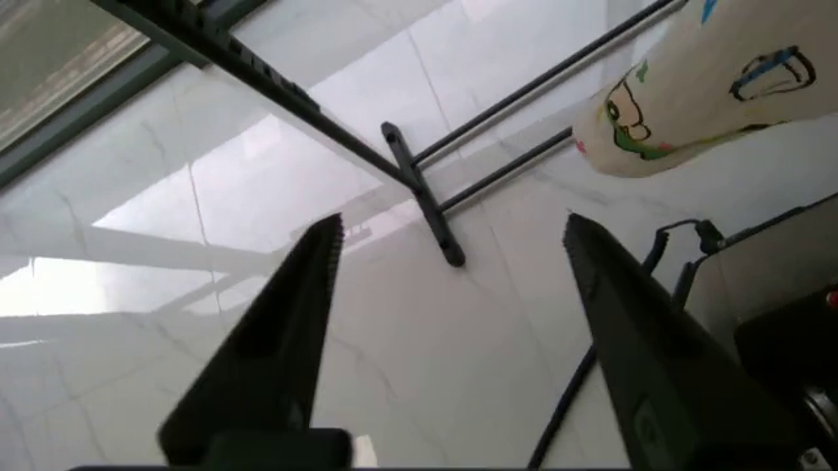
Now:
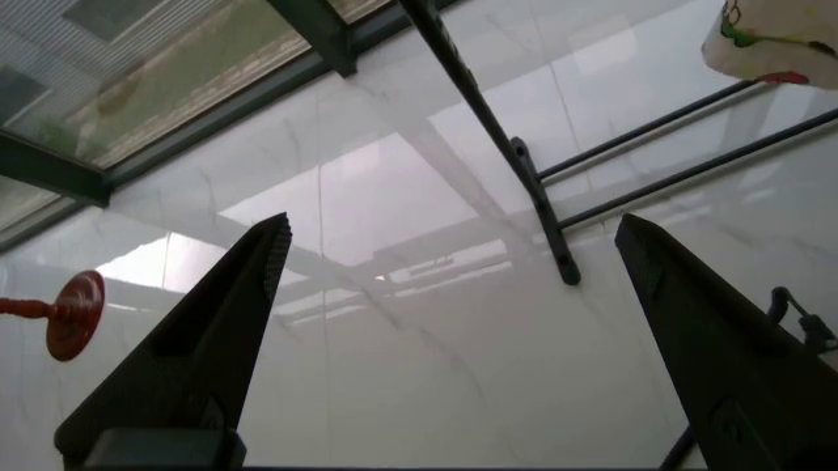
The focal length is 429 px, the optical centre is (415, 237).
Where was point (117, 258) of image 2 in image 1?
out of view
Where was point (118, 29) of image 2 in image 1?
out of view
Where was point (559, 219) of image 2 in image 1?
[439, 202]
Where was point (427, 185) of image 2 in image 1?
[305, 180]
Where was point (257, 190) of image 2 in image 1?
[126, 204]
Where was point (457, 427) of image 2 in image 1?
[367, 418]
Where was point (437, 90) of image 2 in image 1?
[302, 75]
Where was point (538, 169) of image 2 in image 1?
[413, 153]
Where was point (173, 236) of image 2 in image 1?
[38, 261]
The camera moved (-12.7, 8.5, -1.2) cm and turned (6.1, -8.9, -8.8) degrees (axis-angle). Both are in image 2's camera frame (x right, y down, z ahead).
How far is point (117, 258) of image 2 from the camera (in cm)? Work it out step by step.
In image 1: out of view, so can't triangulate
Depth ≈ 168.1 cm
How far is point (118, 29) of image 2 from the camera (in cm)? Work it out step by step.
In image 1: out of view, so can't triangulate
Depth ≈ 128.2 cm
